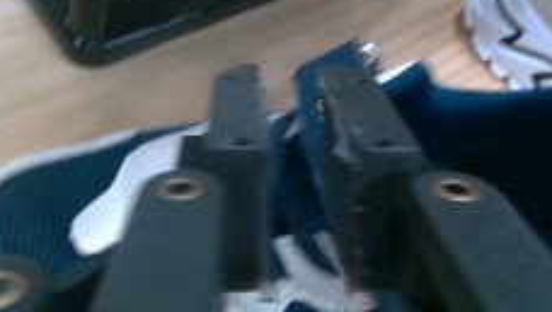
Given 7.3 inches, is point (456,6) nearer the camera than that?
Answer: No
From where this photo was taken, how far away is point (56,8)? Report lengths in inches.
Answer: Around 8.7 inches.
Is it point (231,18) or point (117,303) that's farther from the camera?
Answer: Point (231,18) is deeper.
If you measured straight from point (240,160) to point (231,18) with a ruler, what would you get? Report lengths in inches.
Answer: It comes to 7.9 inches.
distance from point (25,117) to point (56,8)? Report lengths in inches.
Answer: 2.0 inches
